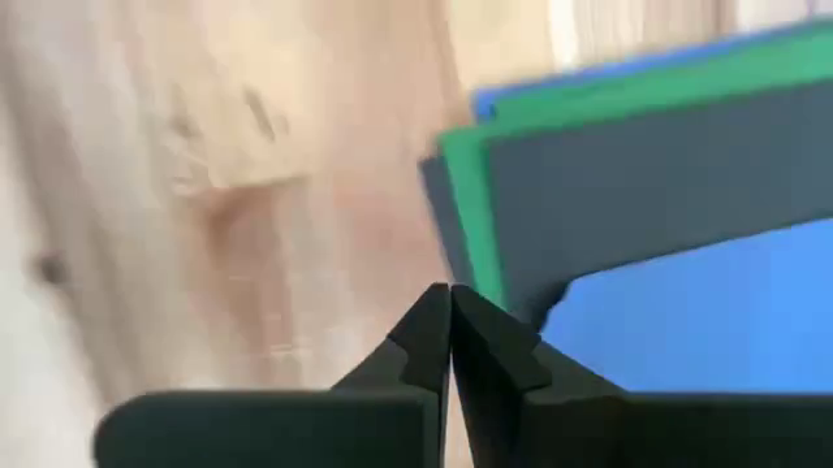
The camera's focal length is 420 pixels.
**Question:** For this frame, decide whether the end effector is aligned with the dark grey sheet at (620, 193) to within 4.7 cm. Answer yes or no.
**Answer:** no

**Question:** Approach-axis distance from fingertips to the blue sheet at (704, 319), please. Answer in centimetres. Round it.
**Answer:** Around 7 cm to go.

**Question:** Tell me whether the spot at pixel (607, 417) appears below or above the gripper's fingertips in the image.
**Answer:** In the image, the spot at pixel (607, 417) is below the gripper's fingertips.

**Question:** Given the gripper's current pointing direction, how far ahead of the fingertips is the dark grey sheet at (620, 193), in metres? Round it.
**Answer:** That'd be 0.07 m.

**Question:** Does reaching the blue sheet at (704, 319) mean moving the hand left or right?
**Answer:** I'm going with right.

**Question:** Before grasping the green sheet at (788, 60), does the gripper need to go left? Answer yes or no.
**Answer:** no

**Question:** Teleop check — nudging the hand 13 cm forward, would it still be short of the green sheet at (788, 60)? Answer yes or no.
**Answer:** no

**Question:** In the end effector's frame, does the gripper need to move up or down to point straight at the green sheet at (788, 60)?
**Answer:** Move the gripper up.

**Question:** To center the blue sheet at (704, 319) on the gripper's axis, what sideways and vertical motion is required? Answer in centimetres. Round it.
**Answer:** Shift 12 cm to the right and 5 cm down.

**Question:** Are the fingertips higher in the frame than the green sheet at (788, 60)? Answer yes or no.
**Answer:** No.

